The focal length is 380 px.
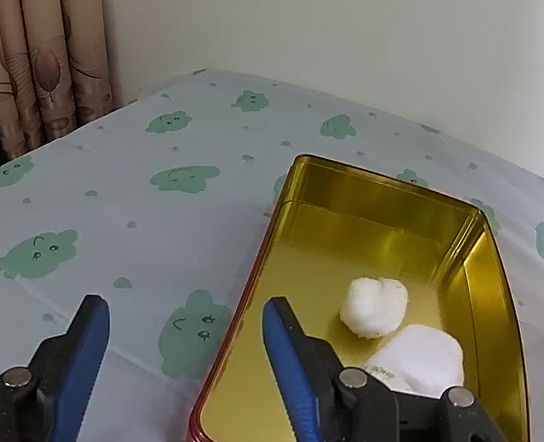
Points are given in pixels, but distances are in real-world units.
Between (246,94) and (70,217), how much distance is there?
1.080 feet

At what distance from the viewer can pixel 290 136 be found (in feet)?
1.446

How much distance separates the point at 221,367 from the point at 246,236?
0.497 feet

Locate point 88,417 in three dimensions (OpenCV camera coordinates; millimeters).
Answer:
(-89, 105, 161)

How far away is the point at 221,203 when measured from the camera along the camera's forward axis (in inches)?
12.88

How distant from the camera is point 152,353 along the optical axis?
202 millimetres

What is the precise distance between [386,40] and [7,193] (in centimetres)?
49.9

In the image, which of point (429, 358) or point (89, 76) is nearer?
point (429, 358)

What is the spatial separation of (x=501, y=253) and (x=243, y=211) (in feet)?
0.870

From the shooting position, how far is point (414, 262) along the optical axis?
1.008ft

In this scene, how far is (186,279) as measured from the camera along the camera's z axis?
0.829 ft

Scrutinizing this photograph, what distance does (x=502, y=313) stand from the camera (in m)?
0.225

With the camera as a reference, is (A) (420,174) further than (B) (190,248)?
Yes

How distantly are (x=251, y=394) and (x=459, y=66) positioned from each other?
0.475 meters

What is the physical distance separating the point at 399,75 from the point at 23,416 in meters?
0.549

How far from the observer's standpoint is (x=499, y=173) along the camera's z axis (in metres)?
0.450

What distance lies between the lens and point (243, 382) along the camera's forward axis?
201mm

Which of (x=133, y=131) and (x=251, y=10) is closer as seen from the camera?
(x=133, y=131)

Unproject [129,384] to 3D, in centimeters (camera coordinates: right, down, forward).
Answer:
(-7.3, 9.1, 18.3)

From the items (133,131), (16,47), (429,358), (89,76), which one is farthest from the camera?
(89,76)

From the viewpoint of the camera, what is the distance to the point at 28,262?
23.1 centimetres

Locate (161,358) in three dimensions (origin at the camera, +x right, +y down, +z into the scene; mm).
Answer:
(-60, 80, 201)

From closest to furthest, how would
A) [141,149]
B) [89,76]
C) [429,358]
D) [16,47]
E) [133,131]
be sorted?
[429,358] < [141,149] < [133,131] < [16,47] < [89,76]
